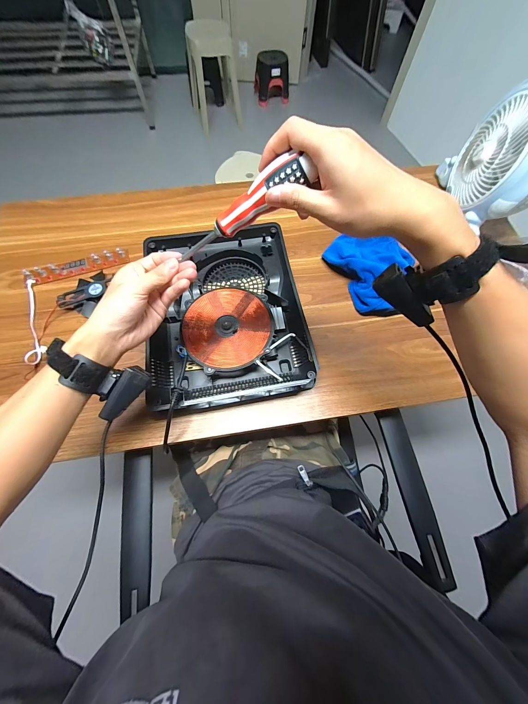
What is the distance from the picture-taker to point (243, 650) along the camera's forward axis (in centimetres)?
20.2

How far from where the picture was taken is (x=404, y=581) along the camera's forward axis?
0.26m

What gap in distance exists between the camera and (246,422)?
0.45 metres

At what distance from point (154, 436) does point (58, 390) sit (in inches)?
7.32

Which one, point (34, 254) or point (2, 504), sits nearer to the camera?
point (2, 504)

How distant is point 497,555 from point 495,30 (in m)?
2.25

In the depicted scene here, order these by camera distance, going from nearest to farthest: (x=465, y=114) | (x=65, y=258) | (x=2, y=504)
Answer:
(x=2, y=504) < (x=65, y=258) < (x=465, y=114)

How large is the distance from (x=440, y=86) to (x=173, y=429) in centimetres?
247.1

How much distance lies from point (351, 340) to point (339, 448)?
0.27 metres

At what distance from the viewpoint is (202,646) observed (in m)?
0.21

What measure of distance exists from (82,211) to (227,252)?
384 mm

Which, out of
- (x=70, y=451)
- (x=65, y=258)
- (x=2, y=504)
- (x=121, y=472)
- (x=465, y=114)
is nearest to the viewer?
(x=2, y=504)

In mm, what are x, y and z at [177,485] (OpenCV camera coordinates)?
(-167, 259, 506)

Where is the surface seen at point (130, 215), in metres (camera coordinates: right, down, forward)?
(-0.311, -0.319, 0.606)

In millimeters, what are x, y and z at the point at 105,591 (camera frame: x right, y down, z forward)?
(-255, 385, 418)

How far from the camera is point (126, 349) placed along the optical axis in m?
0.32

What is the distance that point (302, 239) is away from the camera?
589 millimetres

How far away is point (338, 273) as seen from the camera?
21.98 inches

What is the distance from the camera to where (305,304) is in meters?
0.53

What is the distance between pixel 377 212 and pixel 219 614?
1.220ft

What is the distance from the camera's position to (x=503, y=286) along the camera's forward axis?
0.21 metres

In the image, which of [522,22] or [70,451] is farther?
[522,22]

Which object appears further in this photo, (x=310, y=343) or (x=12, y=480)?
(x=310, y=343)
